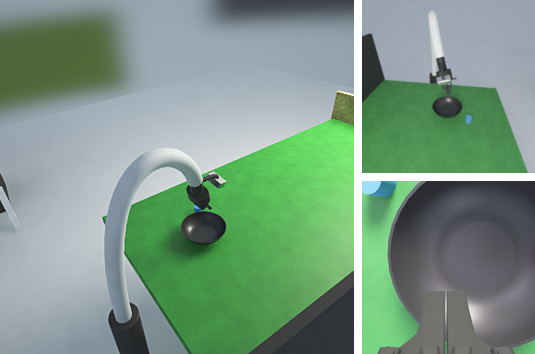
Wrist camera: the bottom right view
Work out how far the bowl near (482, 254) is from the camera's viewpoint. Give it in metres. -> 0.224 metres
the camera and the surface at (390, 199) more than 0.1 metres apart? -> yes
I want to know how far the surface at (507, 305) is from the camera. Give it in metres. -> 0.222 metres
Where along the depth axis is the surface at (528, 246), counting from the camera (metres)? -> 0.209 metres
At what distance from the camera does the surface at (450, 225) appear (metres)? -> 0.224 metres
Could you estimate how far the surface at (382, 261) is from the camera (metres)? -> 0.258 metres
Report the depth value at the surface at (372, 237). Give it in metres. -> 0.254 metres
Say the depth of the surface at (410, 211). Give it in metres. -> 0.199 metres
